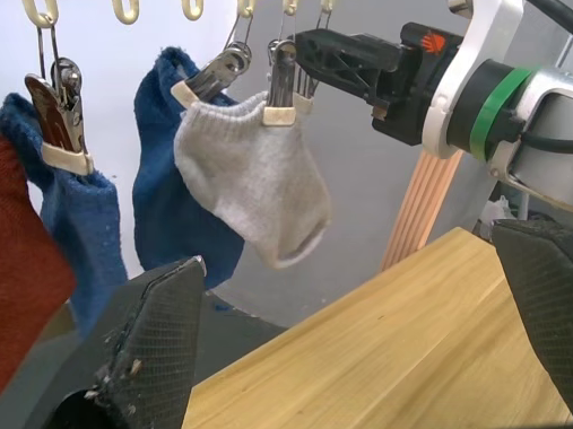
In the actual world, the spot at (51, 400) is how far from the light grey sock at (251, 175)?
roughly 0.234m
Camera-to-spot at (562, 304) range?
roughly 0.074m
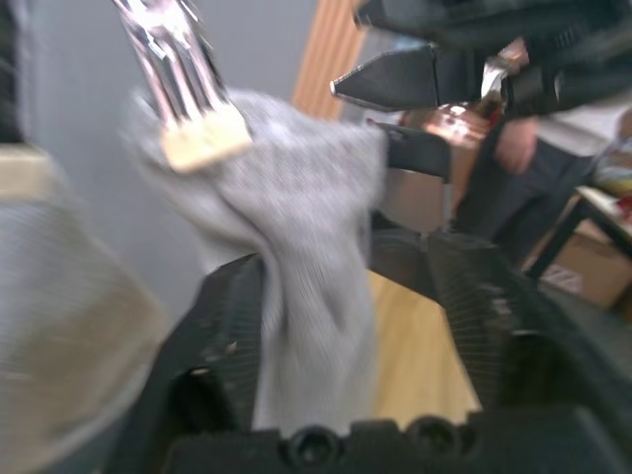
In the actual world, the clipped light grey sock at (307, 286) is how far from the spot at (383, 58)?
roughly 0.127m
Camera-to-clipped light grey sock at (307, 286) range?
roughly 0.093m
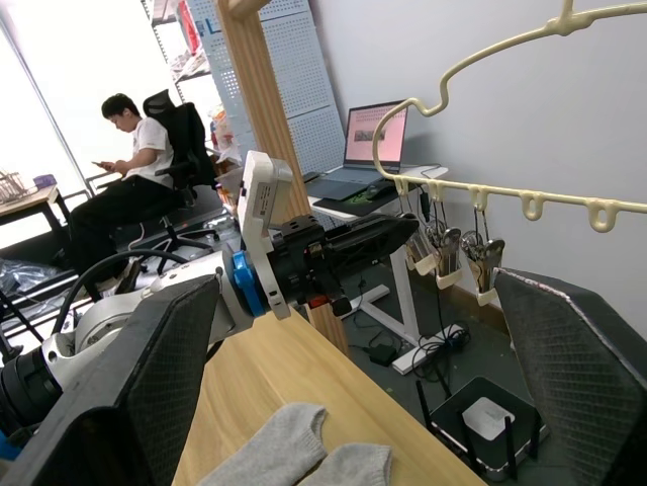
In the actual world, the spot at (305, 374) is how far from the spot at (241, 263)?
roughly 0.274m
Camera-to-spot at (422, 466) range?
roughly 0.353m
